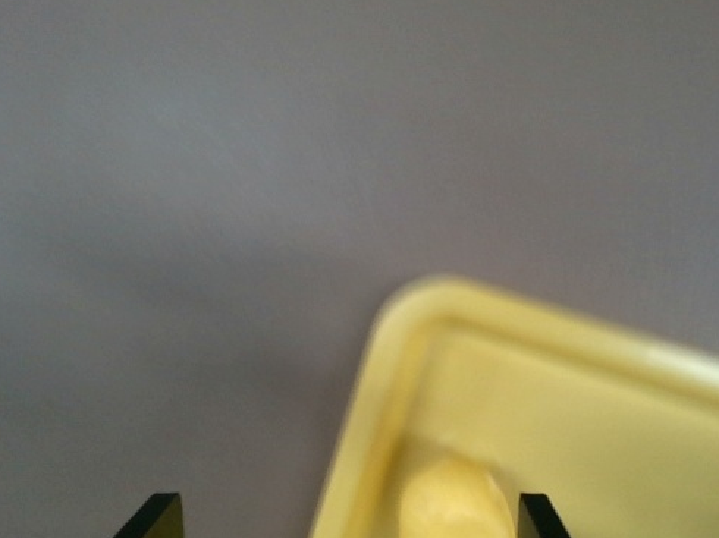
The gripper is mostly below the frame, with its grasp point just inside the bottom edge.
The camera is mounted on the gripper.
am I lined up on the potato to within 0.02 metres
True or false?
false
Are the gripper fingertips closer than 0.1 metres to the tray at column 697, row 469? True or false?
false
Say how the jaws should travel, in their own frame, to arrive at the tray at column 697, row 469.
right by 0.161 metres, down by 0.023 metres and forward by 0.109 metres
